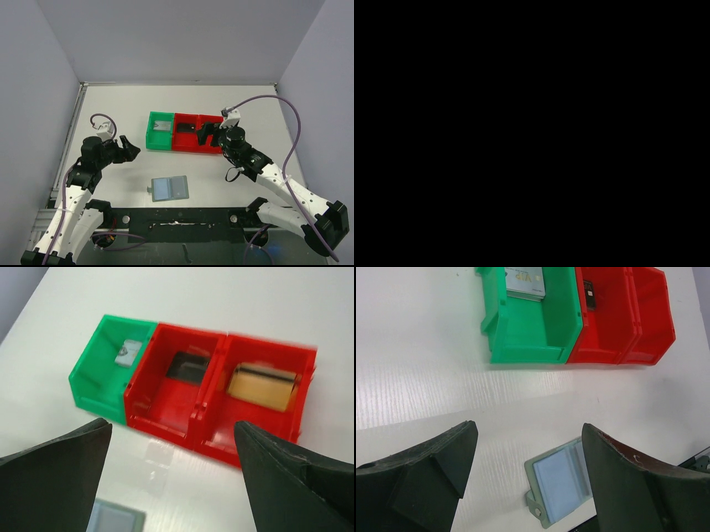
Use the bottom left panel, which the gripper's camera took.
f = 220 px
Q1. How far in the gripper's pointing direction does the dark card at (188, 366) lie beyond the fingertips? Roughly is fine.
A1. 22 cm

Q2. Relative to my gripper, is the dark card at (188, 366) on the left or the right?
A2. Right

